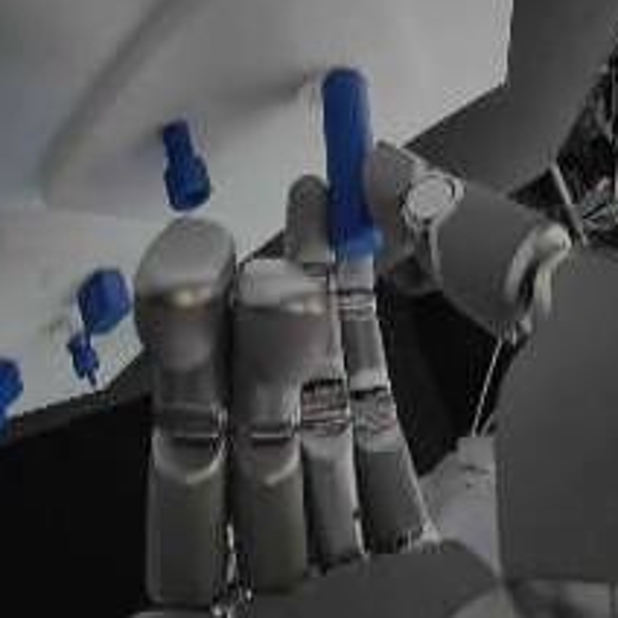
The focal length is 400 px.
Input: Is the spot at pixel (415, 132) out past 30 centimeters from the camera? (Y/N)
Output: N.
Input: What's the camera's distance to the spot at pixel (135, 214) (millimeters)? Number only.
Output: 154
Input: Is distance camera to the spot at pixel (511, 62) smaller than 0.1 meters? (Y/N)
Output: N.
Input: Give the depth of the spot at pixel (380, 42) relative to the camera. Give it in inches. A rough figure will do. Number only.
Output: 5
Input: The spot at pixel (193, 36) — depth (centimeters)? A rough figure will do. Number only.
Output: 9
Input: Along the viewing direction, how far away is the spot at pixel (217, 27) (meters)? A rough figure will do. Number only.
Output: 0.09
